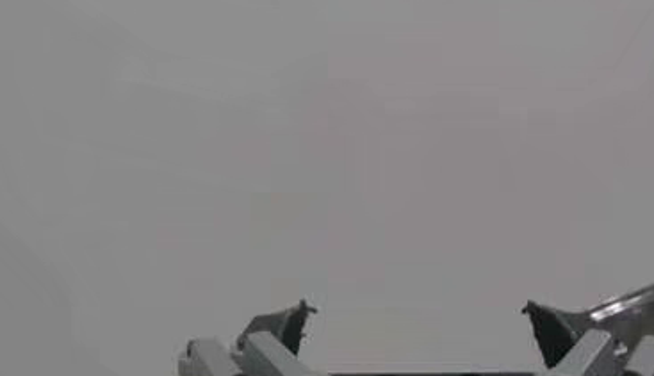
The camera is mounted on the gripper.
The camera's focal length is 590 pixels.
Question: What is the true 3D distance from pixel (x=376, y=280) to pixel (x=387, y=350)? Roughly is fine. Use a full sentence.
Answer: Pixel (x=376, y=280) and pixel (x=387, y=350) are 0.08 m apart.

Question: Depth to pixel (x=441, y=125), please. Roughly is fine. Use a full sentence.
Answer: Measured from the camera, pixel (x=441, y=125) is 0.64 m away.

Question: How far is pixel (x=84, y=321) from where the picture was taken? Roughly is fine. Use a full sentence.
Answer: Along the camera's viewing axis, pixel (x=84, y=321) is 0.64 m out.

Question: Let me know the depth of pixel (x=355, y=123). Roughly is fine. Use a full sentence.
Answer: By my estimate, pixel (x=355, y=123) is 0.64 m from the camera.

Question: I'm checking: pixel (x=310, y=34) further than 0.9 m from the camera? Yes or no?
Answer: No

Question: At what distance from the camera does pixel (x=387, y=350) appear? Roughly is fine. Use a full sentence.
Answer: Measured from the camera, pixel (x=387, y=350) is 0.63 m away.

